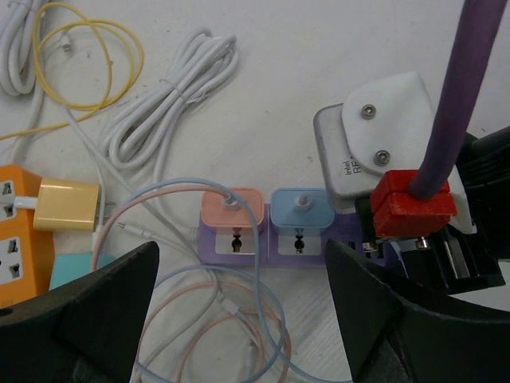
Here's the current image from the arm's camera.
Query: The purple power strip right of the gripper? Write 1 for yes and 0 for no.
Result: 1
